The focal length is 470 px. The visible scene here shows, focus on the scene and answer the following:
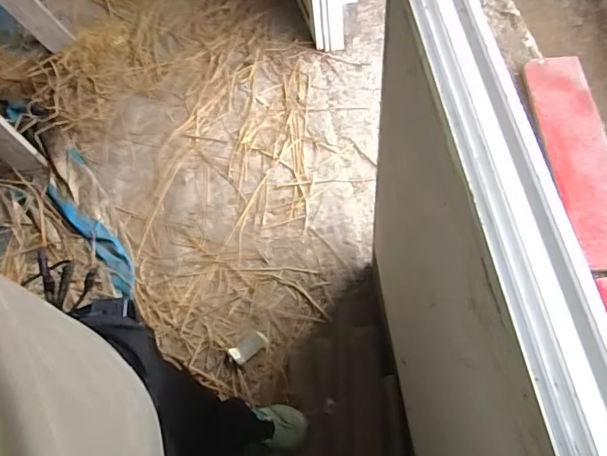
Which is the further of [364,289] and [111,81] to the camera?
[111,81]

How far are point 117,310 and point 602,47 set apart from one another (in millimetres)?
1926

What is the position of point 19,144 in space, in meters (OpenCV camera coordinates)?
(-0.959, -0.281, 1.610)

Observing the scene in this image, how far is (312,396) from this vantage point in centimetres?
127.5

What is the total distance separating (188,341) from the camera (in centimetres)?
139.7

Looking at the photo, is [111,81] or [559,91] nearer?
[559,91]

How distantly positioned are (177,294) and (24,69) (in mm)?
1180

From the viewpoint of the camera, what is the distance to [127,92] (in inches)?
71.92

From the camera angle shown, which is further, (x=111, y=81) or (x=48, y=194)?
(x=111, y=81)

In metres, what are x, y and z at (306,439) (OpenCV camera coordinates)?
(0.010, 0.552, 1.215)

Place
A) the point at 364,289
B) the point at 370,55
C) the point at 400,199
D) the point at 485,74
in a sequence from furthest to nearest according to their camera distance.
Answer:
the point at 370,55
the point at 364,289
the point at 400,199
the point at 485,74

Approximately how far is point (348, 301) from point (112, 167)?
982 millimetres

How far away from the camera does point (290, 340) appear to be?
1372mm

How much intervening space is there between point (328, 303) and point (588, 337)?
3.513 ft

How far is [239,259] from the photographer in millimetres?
1509

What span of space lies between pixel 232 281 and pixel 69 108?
0.971 metres

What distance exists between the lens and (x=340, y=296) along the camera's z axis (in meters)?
1.406

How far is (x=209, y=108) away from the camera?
173.0 cm

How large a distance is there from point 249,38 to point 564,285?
1.738 m

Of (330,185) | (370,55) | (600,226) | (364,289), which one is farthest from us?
(370,55)

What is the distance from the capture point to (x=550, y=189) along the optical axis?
0.396 meters

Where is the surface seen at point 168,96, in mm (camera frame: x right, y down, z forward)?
(-506, -493, 1774)

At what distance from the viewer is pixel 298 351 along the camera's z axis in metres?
1.351
